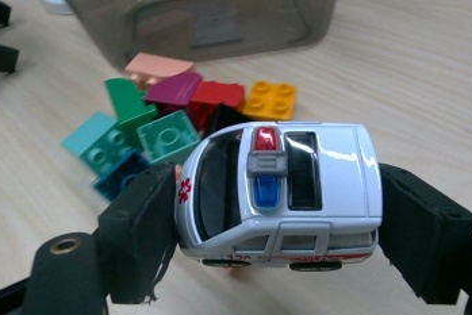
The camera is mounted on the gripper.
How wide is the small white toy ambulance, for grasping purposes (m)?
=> 0.057 m
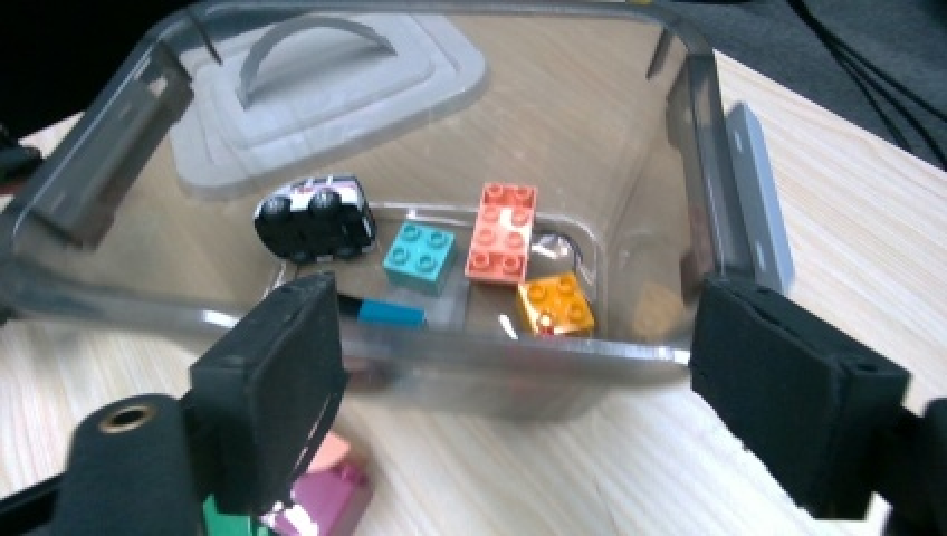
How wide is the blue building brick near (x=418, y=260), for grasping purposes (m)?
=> 0.034 m
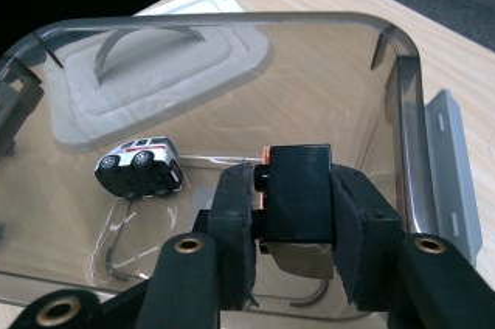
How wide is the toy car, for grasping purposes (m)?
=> 0.061 m
